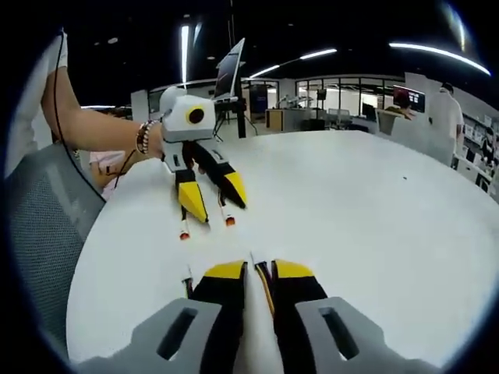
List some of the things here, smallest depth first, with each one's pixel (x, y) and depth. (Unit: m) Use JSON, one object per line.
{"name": "beaded bracelet", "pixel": [142, 139], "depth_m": 0.225}
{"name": "black monitor", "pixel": [228, 68], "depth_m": 0.541}
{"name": "black monitor", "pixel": [368, 111], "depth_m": 3.276}
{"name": "black monitor", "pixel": [320, 93], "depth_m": 3.741}

